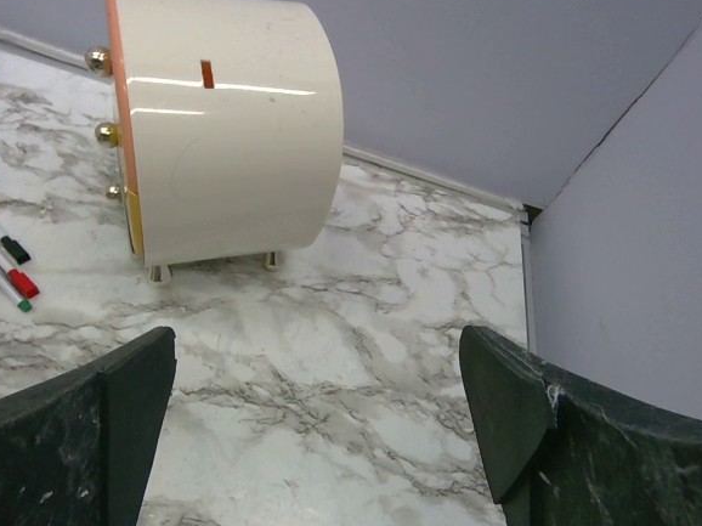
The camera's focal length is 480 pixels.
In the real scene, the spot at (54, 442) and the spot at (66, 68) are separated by 737 millimeters, point to point.
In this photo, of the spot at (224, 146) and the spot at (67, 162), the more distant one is the spot at (67, 162).
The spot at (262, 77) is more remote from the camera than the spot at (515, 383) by 262 millimeters.
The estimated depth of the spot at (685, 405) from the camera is 405 millimeters.
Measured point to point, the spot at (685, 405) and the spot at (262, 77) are 441 millimeters apart.
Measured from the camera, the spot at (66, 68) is 658 millimeters away.
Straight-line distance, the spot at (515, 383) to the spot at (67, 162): 615 millimeters.
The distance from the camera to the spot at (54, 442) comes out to 81 millimeters.
